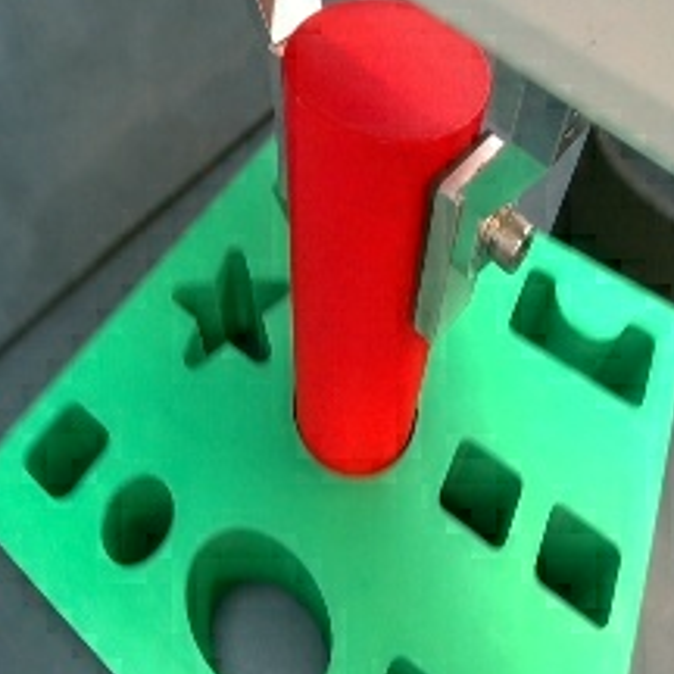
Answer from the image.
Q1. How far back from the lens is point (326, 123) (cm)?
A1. 10.8 cm

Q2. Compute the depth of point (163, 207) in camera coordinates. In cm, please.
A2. 32.8 cm

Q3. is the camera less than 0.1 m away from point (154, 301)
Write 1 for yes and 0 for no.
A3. 0

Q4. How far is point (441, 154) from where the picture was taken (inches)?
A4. 4.3 in

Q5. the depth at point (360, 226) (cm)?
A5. 12.0 cm

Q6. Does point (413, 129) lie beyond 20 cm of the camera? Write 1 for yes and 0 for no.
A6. 0

